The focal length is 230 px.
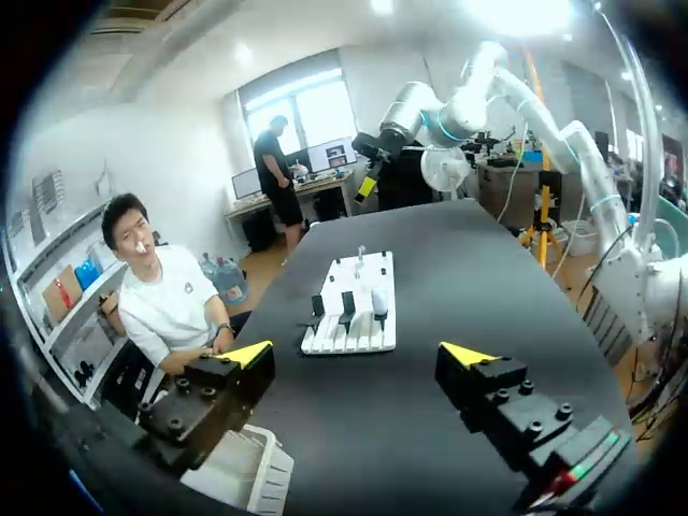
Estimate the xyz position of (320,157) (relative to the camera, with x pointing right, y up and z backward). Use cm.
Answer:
(-39.7, 126.4, -249.0)

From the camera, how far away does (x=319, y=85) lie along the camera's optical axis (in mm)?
2343

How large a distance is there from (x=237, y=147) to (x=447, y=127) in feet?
11.214

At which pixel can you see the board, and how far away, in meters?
[349,323], 0.371 meters

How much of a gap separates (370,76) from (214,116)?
228.0cm

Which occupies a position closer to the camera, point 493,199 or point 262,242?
point 493,199

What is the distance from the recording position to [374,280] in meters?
0.482

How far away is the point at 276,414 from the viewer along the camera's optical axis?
25.7 cm

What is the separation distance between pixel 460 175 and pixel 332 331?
114.6 cm

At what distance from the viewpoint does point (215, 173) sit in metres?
2.501

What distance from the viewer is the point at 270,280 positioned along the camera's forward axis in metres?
2.247

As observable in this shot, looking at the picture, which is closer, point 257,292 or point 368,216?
point 368,216

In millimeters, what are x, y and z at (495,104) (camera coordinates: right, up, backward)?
(1865, 2093, -2003)

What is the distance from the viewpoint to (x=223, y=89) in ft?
6.817

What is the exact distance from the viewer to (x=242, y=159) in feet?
9.485

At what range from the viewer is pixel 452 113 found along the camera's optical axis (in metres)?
0.390

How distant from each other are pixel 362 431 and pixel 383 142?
54.3 cm

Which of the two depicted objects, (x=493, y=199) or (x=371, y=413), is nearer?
(x=371, y=413)
